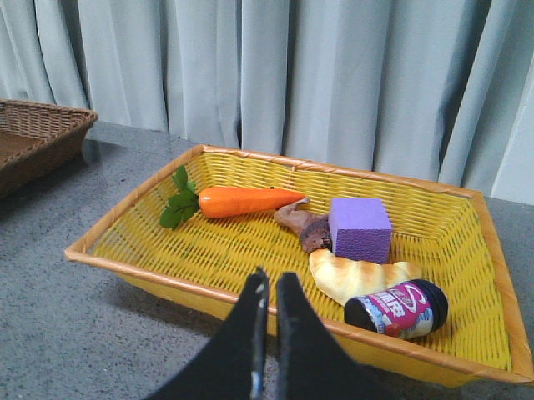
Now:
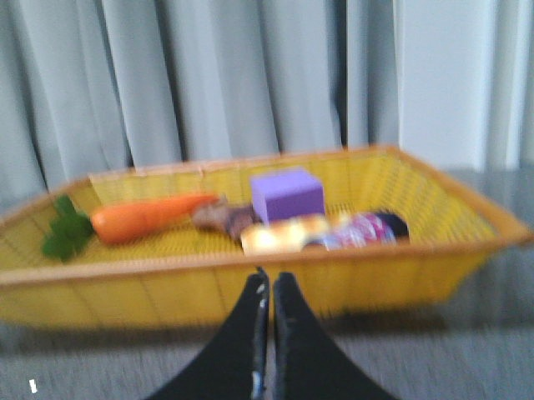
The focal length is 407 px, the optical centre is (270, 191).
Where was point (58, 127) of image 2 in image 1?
[186, 81]
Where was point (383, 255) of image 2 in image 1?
[404, 353]
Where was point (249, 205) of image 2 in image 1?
[327, 216]
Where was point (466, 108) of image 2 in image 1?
out of view
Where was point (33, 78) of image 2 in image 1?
[172, 29]
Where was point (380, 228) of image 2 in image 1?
[423, 302]
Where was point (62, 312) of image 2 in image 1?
[167, 292]
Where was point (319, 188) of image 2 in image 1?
[389, 229]
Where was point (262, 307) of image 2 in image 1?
on the gripper
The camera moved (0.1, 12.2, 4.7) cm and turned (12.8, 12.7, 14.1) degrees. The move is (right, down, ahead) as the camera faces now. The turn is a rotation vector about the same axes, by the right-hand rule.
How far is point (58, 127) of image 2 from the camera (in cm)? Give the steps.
Same point in image 1: (186, 81)
Lens distortion: small
Corrected for the turn = (186, 81) rotated by (-12.8, -12.7, -14.1) degrees = (75, 205)
Parallax in y = 205 − 127 = 78 px
Pixels from centre = 205 − 191 = 14 px
Depth = (focal length × move down − pixels from centre × move ahead) ÷ parallax = (407 × 12.2 − 14 × 4.7) ÷ 78 = (4965.4 − 65.8) ÷ 78 = 4899.6 ÷ 78 = 62.8 cm
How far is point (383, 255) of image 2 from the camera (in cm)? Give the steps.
Same point in image 1: (404, 353)
Lens distortion: small
Corrected for the turn = (404, 353) rotated by (-12.8, -12.7, -14.1) degrees = (367, 425)
Parallax in y = 425 − 255 = 170 px
Pixels from centre = 425 − 191 = 234 px
Depth = (focal length × move down − pixels from centre × move ahead) ÷ parallax = (407 × 12.2 − 234 × 4.7) ÷ 170 = (4965.4 − 1099.8) ÷ 170 = 3865.6 ÷ 170 = 22.7 cm
